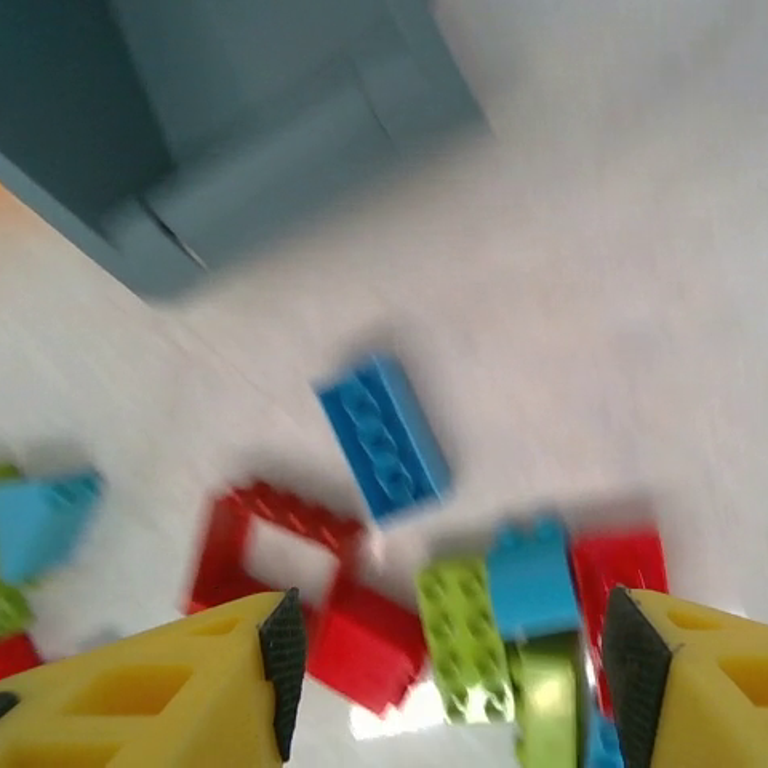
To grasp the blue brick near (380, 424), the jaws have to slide left.
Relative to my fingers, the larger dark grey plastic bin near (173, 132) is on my left.
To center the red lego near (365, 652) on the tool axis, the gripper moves 3.3 centimetres left and 13.4 centimetres down.
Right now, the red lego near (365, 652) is 17.6 centimetres from the gripper tips.
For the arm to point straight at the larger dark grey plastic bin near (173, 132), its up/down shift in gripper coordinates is 5.0 centimetres up.
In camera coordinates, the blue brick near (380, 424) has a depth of 25.5 centimetres.
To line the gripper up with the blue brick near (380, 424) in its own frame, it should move 2.7 centimetres left and 5.4 centimetres down.
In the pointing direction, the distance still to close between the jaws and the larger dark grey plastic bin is 25.3 centimetres.
